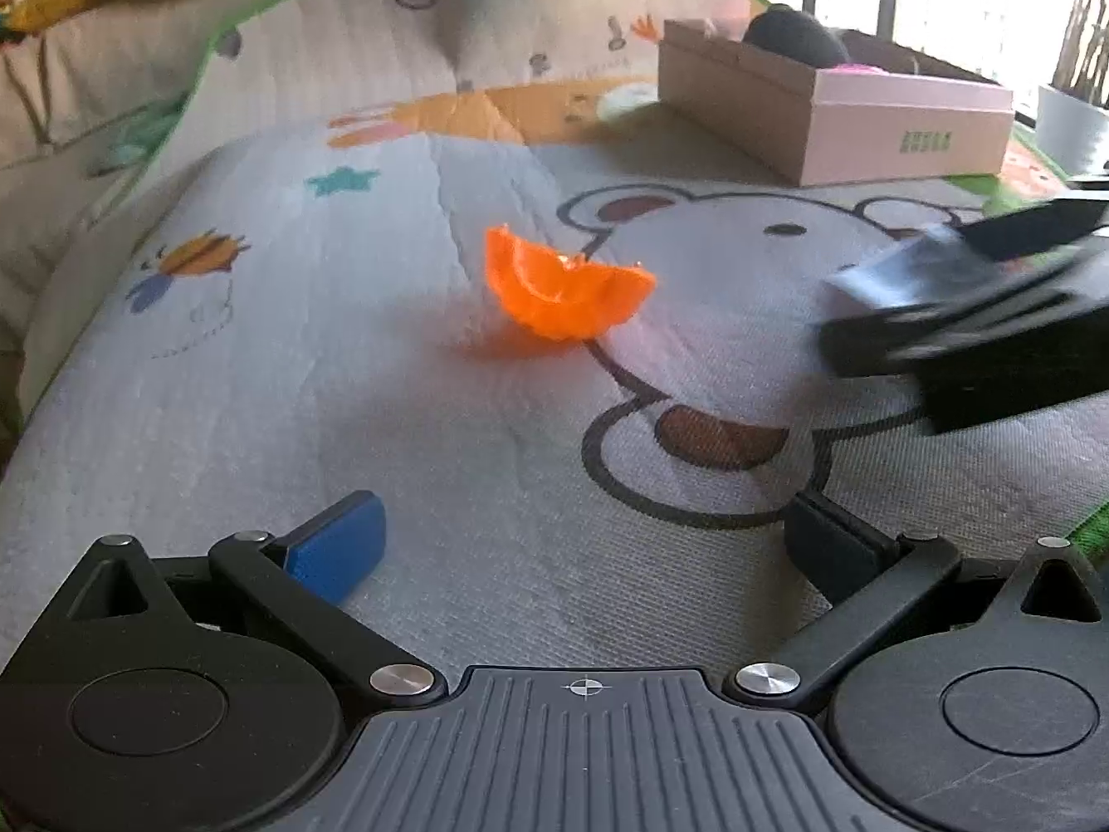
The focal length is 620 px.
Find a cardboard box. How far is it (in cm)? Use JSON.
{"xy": [939, 120], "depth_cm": 33.0}
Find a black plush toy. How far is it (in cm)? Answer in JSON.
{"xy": [787, 31], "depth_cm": 37.4}
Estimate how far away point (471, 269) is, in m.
0.261
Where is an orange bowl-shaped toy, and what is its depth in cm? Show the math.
Location: (565, 297)
Edges: (486, 270), (632, 314)
Size in the image = √((632 − 486)² + (314 − 270)²) = 152 px
Physical size ≈ 5.2 cm
Depth = focal length × physical size / size in the image = 620 × 5.2 / 152 = 21.2 cm
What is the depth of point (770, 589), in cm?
13.9
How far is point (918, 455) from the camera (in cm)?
17.1
